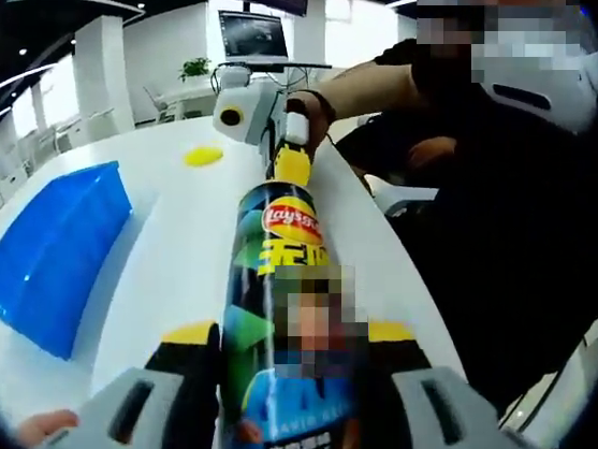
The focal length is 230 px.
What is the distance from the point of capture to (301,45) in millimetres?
3574

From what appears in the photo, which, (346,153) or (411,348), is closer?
(411,348)

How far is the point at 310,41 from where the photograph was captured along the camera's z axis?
11.599 feet

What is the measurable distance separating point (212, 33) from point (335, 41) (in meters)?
2.58

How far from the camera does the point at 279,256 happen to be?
4.30 inches

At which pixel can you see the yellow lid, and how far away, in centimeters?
[202,156], 36.4 centimeters

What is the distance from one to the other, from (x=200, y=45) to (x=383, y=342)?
16.793ft

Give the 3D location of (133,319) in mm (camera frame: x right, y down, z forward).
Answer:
(-132, 79, 135)

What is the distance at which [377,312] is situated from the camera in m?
0.16

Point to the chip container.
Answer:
(279,308)

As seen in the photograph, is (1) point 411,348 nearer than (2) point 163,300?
Yes

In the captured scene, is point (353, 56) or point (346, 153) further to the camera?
point (353, 56)

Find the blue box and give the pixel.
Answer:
(50, 249)

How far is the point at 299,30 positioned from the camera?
3341 millimetres

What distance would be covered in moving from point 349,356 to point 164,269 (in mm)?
175

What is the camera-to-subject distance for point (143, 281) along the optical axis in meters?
0.16

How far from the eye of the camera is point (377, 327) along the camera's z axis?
95 millimetres

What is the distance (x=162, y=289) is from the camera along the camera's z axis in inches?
6.37

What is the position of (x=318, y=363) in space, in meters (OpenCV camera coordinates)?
(0.008, 0.051, 0.072)

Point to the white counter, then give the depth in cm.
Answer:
[163, 255], 19.1 cm

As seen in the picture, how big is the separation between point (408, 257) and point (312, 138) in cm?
17.6
